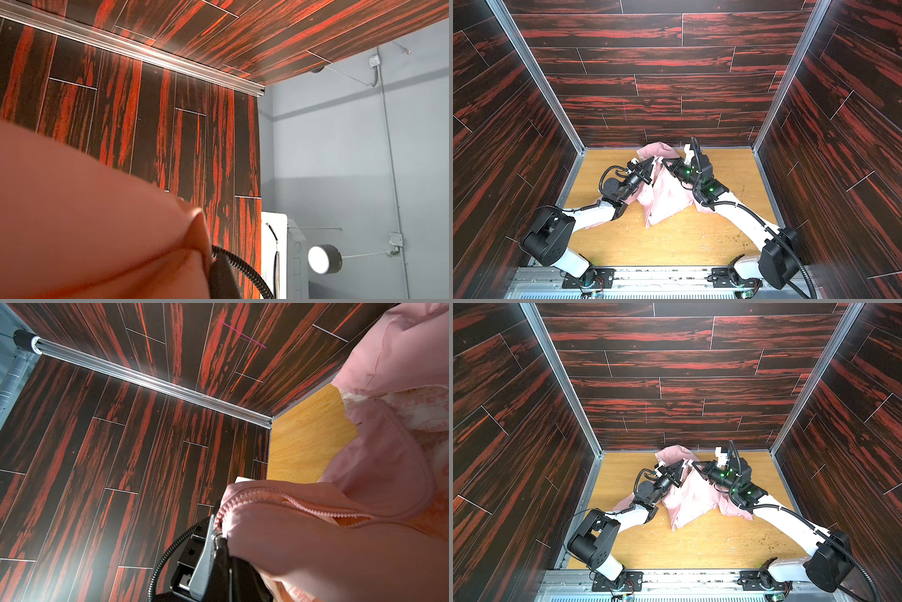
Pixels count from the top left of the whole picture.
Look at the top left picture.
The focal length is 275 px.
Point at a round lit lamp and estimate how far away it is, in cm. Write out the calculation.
Location: (323, 259)
Edges: (308, 261), (341, 257)
Size in the image = sqrt((341 - 308)**2 + (261 - 257)**2) = 33 px
Actual size ~ 21.5 cm
Distance = focal length * actual size / size in the image = 275 * 21.5 / 33 = 179.2 cm
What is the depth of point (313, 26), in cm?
62.1
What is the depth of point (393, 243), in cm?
231.9
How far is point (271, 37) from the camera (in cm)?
68.0
